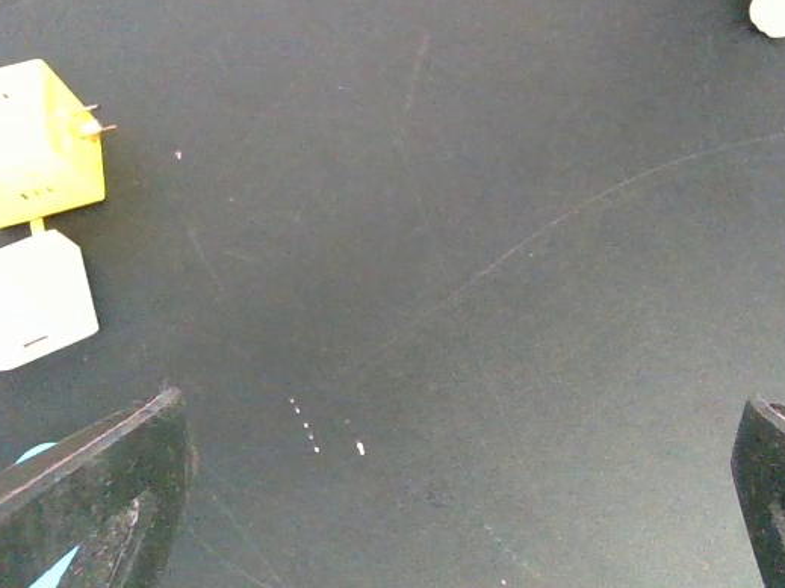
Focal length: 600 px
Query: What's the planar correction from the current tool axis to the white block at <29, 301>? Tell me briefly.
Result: You'd move 209 millimeters to the left and 81 millimeters down.
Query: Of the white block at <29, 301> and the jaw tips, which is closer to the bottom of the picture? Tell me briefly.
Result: The jaw tips are closer to the bottom edge than the white block at <29, 301>.
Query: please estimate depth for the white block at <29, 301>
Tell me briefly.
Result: Roughly 281 millimeters.
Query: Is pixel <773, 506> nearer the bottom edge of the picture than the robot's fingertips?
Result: Yes.
